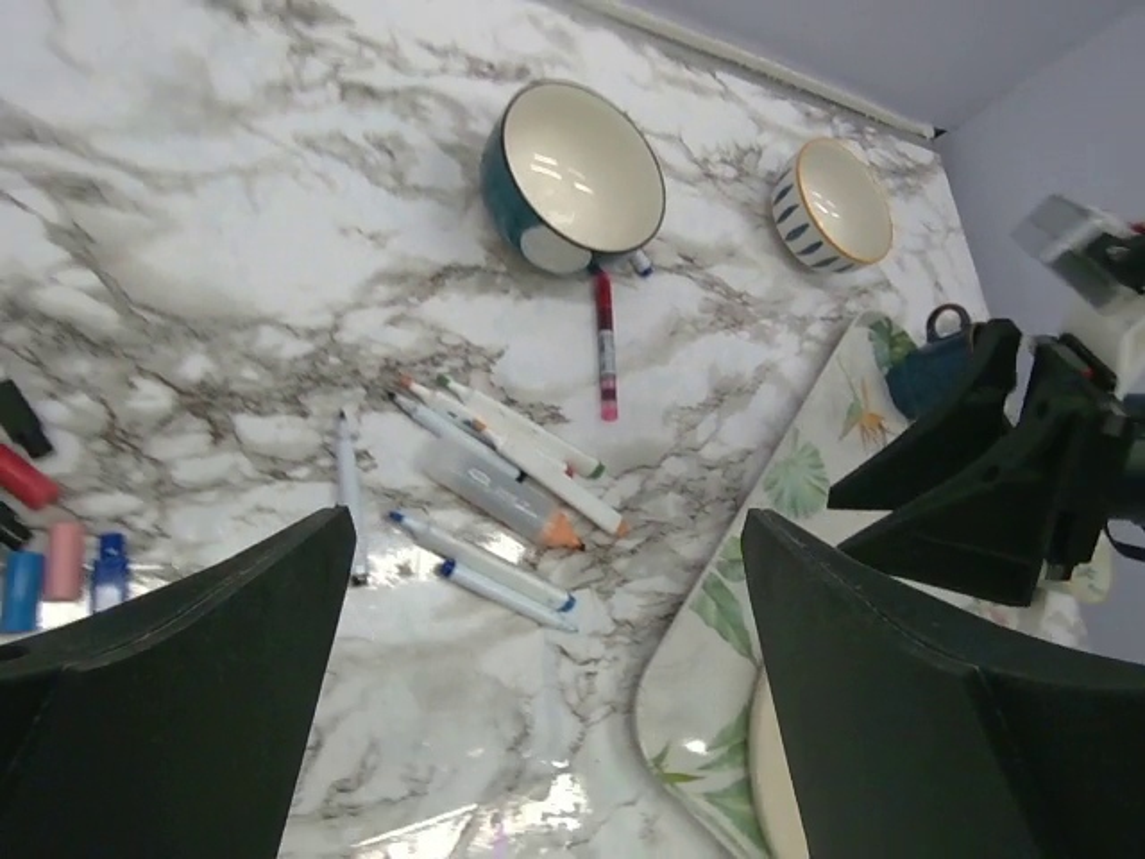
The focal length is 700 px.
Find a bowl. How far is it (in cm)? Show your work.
Location: (569, 174)
Endpoints: (527, 86), (607, 262)
Span in pixels = sqrt((607 - 527)^2 + (262 - 86)^2) = 193 px
Physical span: about 11.2 cm
Depth = focal length * physical span / span in pixels = 700 * 11.2 / 193 = 40.6 cm
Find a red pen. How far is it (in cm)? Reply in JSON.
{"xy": [605, 344], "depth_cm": 45.0}
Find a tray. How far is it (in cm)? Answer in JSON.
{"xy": [698, 684], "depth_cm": 41.9}
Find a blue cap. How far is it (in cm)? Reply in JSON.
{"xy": [25, 564], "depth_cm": 26.9}
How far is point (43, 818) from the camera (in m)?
0.066
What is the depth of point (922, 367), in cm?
57.6
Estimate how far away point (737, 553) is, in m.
0.462
